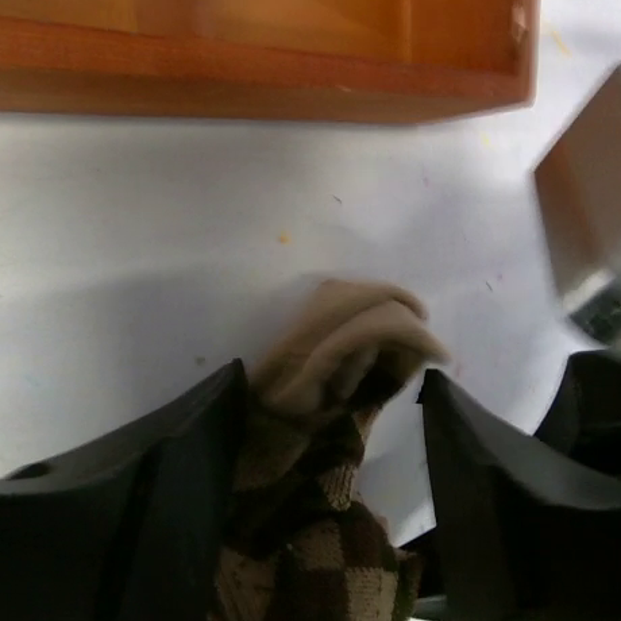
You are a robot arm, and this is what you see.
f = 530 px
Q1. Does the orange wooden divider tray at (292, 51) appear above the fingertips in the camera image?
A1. yes

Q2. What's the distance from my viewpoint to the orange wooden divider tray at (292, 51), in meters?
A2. 0.100 m

